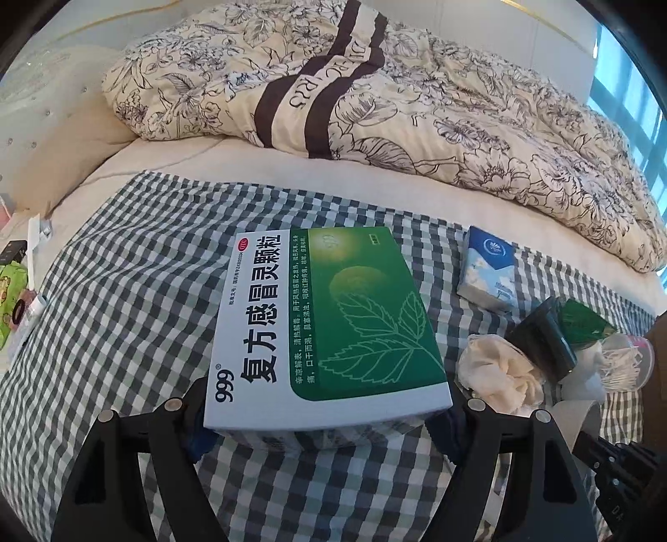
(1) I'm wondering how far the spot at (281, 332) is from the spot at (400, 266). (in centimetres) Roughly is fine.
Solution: 5 centimetres.
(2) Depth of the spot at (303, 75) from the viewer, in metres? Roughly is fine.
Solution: 0.34 metres.
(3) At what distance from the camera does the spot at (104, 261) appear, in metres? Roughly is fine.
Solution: 0.20 metres.
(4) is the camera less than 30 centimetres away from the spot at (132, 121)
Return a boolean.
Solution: False
